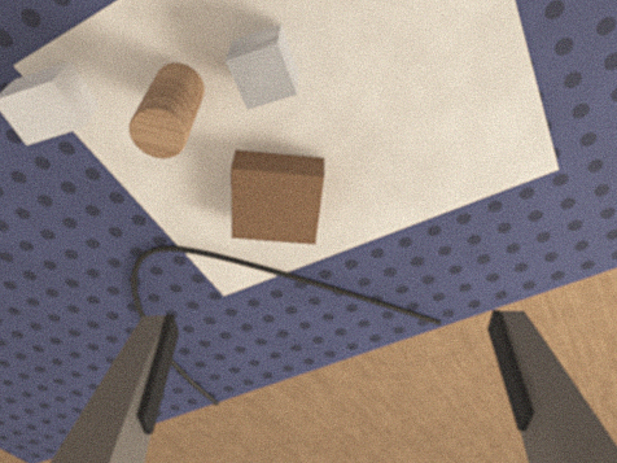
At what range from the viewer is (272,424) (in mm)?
2480

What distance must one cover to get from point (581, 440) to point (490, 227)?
39.1 cm

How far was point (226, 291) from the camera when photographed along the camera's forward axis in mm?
542

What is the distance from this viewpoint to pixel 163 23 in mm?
372

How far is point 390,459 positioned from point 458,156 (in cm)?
257.9

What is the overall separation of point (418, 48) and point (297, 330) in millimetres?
324

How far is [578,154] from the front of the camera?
43.2 cm

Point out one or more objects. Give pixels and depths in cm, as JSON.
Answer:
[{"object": "cube", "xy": [263, 66], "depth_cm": 35.2}, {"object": "block", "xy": [47, 103], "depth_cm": 37.4}, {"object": "cylinder", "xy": [167, 110], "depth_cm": 33.6}, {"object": "box", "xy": [276, 196], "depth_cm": 42.9}]

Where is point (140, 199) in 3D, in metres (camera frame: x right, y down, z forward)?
(-0.147, -0.028, 0.469)

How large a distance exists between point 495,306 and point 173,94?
386mm

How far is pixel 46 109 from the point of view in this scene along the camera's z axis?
37.7 cm

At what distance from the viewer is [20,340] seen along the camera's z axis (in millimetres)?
598

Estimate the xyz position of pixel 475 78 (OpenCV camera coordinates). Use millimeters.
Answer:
(123, -113, 392)

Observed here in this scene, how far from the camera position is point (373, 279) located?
528 millimetres

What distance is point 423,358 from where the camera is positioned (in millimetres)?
2140
